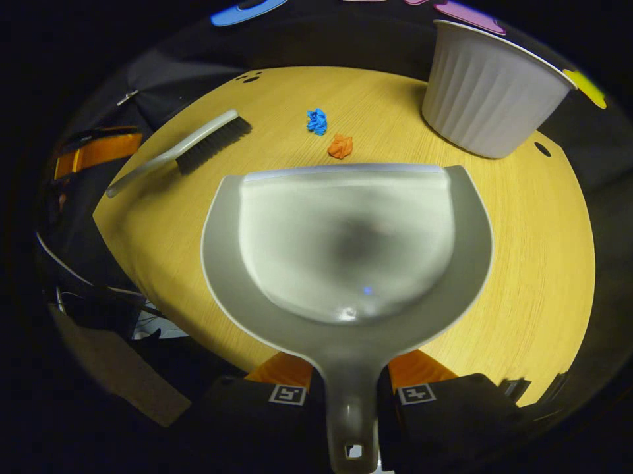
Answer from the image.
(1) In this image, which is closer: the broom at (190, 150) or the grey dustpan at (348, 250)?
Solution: The grey dustpan is closer to the camera.
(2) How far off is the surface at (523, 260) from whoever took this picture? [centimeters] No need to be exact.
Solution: 17 centimeters, roughly.
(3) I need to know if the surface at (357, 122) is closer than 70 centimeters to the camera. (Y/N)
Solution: Y
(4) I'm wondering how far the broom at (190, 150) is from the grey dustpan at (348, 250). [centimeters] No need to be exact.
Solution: 29 centimeters or so.
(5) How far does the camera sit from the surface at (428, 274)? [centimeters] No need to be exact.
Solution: That's 14 centimeters.
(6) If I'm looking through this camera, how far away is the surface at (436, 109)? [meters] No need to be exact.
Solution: The camera is 0.21 meters from the surface at (436, 109).
